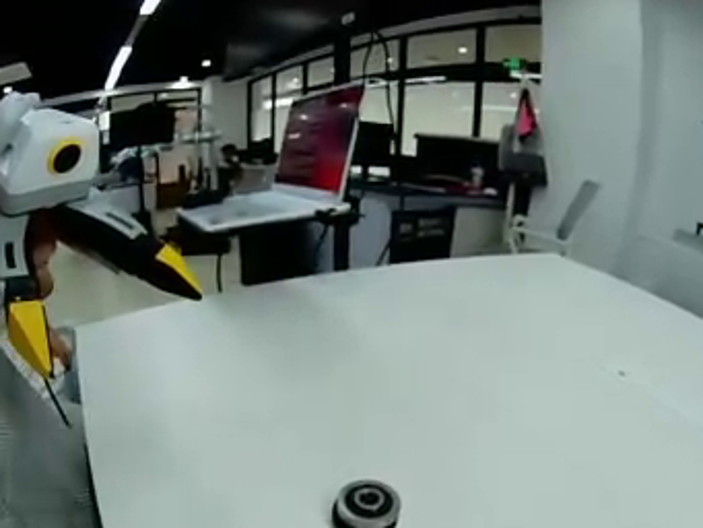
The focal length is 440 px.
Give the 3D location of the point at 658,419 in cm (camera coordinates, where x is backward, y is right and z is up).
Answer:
(-38.8, 35.8, -15.0)

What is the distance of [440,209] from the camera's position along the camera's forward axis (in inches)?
91.53

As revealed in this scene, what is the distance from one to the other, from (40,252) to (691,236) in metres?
2.365

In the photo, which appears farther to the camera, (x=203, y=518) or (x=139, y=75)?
(x=139, y=75)

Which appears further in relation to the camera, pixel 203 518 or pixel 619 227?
pixel 619 227

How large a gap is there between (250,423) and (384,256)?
1.950m

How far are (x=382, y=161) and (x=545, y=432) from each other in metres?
2.603

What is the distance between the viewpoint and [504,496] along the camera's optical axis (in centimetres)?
27.7

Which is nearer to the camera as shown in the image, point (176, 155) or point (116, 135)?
point (116, 135)

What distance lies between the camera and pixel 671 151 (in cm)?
175.6

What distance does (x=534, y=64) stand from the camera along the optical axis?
2.957 metres

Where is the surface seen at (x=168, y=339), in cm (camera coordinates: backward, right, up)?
(-50.2, -22.7, -8.5)

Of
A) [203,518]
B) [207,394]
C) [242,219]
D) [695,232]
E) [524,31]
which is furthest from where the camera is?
[524,31]

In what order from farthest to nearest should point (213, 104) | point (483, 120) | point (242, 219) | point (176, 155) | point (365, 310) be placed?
1. point (213, 104)
2. point (176, 155)
3. point (483, 120)
4. point (242, 219)
5. point (365, 310)

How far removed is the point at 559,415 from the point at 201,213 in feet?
2.331

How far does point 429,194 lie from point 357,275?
5.302ft

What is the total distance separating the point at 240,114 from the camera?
5.082 metres

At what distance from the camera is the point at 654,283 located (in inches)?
64.85

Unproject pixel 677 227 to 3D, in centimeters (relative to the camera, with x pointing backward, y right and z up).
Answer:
(-174.1, 159.8, 30.5)

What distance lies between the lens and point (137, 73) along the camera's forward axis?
4.362 m

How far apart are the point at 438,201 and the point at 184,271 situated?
2.103m

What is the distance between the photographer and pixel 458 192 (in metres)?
2.435

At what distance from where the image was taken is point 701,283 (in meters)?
1.456
